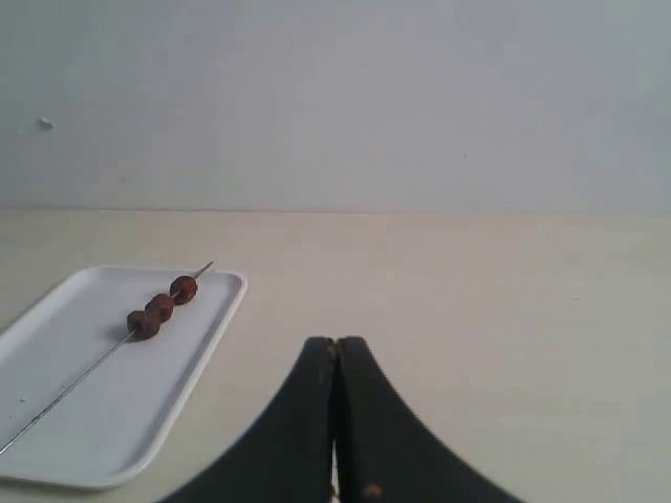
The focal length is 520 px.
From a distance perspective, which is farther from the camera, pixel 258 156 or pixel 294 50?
pixel 258 156

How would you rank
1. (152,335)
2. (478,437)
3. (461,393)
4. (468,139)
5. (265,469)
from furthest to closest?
1. (468,139)
2. (152,335)
3. (461,393)
4. (478,437)
5. (265,469)

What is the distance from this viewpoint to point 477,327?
471 millimetres

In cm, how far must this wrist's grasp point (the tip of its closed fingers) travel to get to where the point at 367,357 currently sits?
1.8

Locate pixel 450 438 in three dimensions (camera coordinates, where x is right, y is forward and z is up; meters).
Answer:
(0.081, 0.364, -0.145)

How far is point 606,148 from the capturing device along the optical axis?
62.0 cm

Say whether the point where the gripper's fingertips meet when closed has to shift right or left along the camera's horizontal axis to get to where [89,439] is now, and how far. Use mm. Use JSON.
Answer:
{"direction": "left", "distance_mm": 172}

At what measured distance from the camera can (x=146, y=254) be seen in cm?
61.5

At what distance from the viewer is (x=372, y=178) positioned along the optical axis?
0.674 metres

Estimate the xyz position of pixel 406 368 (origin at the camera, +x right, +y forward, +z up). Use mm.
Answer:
(60, 427, -113)

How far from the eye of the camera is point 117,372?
0.430 m

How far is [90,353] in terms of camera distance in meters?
0.452

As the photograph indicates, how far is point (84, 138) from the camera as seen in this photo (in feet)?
2.276

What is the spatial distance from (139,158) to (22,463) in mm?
433

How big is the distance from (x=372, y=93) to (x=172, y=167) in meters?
0.286

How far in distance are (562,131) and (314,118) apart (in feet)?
0.976

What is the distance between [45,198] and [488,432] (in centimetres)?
66.9

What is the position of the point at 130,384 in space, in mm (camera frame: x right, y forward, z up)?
(-163, 418, -122)

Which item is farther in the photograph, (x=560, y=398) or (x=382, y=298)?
(x=382, y=298)

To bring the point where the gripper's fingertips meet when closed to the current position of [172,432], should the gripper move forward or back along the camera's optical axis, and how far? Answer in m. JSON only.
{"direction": "forward", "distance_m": 0.253}

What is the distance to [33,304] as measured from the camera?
1.730 feet

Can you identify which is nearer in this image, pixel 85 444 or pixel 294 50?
pixel 85 444

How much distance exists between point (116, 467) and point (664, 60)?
2.120 ft

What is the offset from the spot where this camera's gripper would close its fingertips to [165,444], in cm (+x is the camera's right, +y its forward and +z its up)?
(-11.7, 24.4, -11.7)

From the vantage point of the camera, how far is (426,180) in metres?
0.666

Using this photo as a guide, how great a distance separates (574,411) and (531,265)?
8.20 inches

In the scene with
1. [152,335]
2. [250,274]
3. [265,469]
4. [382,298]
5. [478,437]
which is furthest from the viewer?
[250,274]
